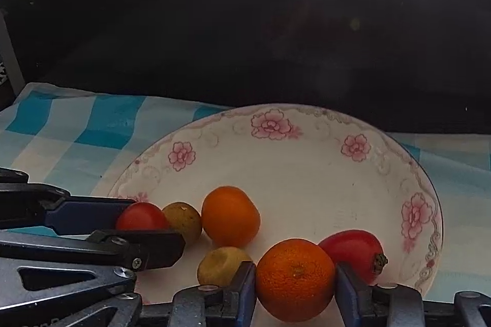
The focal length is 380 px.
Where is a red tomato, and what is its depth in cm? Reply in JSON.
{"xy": [356, 247], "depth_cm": 16.8}
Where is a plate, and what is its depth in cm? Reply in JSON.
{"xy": [319, 173], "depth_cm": 23.5}
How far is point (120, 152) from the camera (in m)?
0.275
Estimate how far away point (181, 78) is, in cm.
28.9
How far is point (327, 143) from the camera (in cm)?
24.3
